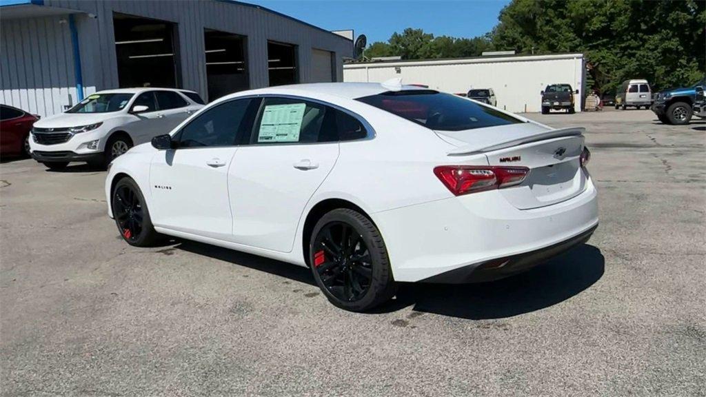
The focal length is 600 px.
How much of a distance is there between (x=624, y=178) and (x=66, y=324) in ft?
27.9

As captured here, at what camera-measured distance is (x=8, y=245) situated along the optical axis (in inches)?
252

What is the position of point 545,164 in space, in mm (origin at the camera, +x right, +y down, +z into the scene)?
(1272, -225, 3967)

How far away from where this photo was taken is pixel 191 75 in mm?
19359

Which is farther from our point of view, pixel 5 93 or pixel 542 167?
pixel 5 93

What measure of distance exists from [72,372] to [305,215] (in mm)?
1776

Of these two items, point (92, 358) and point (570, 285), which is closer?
point (92, 358)

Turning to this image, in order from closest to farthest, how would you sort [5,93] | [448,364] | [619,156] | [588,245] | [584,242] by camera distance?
[448,364] → [584,242] → [588,245] → [619,156] → [5,93]

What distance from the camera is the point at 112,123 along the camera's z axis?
1209 centimetres

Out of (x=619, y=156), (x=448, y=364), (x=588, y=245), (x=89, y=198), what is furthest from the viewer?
(x=619, y=156)

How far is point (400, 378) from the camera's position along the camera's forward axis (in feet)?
10.8

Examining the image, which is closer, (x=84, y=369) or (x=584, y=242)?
(x=84, y=369)

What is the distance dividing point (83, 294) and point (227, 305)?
4.16 ft

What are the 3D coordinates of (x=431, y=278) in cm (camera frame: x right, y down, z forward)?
(50, 50, 378)

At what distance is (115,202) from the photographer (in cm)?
620

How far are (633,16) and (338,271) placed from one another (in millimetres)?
57606

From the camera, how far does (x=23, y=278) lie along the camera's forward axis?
5270mm

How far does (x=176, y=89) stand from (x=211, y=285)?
1038 cm

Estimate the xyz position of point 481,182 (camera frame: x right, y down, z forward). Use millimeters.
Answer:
(777, -94, 3633)

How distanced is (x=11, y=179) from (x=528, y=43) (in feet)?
191

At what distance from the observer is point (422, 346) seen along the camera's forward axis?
3652 millimetres

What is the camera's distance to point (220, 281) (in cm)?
502

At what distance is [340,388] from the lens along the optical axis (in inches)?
126
